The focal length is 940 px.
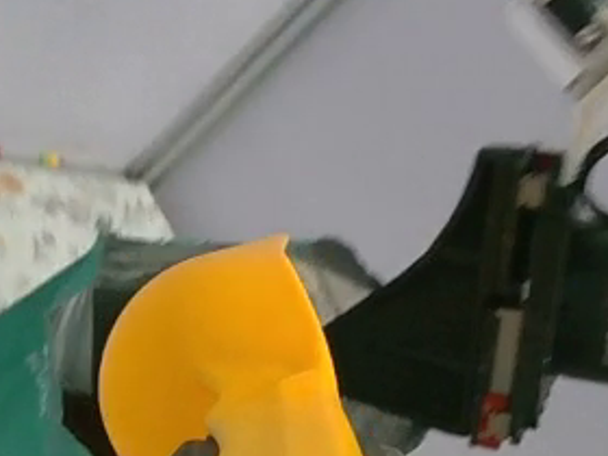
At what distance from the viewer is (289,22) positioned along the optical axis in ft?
3.35

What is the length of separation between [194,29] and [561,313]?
72.5 centimetres

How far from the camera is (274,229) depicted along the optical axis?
3.411ft

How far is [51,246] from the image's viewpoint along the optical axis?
2.912 ft

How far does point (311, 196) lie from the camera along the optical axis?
1.02 m

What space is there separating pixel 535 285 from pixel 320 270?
0.09 meters

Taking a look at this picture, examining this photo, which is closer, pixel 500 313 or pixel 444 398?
pixel 500 313

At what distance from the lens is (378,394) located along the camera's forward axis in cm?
34.8

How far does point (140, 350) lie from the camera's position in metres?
0.18

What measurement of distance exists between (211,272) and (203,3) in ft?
2.60

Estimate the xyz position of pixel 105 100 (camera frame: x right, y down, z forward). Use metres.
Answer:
(-0.205, -0.128, 0.983)

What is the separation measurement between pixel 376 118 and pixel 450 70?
0.295ft

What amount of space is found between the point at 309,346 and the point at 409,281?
166 millimetres

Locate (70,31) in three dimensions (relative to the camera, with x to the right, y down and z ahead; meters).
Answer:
(-0.211, -0.174, 0.867)

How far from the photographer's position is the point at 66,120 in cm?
97.3

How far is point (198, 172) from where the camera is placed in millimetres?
1097

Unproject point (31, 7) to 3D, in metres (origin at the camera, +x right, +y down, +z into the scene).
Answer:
(-0.231, -0.184, 0.817)

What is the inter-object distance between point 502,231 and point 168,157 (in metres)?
0.82

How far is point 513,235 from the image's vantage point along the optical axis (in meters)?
0.31
